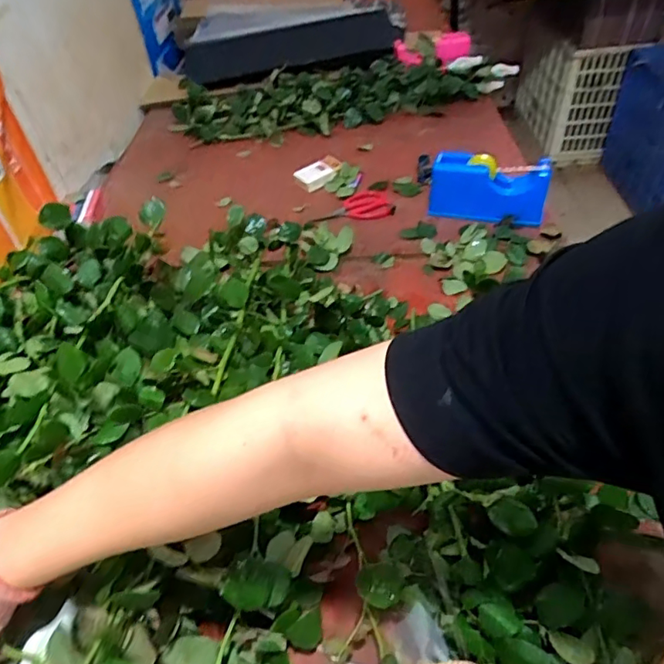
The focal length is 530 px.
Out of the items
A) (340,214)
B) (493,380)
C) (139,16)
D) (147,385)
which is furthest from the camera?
(139,16)

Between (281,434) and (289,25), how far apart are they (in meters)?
1.952

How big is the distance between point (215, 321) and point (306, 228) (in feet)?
1.158

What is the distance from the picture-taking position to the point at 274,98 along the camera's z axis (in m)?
1.474

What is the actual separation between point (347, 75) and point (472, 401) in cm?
149.8

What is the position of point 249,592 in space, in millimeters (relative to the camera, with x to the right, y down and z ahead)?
(-65, 207, 415)

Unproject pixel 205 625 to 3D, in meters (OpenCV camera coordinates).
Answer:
(-0.123, 0.287, 0.510)

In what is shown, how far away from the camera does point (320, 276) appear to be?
0.900 meters

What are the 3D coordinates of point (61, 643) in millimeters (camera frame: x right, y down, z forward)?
(-198, 228, 378)

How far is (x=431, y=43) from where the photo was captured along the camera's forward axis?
5.502 feet

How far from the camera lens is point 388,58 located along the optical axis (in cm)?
162.2

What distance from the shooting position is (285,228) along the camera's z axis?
77.2 centimetres

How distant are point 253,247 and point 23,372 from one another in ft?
1.078

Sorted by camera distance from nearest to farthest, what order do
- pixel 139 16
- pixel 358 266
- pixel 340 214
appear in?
pixel 358 266 → pixel 340 214 → pixel 139 16

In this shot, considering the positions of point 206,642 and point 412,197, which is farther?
point 412,197

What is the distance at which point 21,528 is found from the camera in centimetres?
34.4

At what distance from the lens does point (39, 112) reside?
42.48 inches

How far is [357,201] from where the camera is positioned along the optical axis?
1.085m

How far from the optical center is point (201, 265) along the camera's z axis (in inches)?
29.01

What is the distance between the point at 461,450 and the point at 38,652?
1.166ft

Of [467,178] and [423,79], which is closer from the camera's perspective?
[467,178]

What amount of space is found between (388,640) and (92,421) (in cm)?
36.6

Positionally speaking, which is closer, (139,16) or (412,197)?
(412,197)
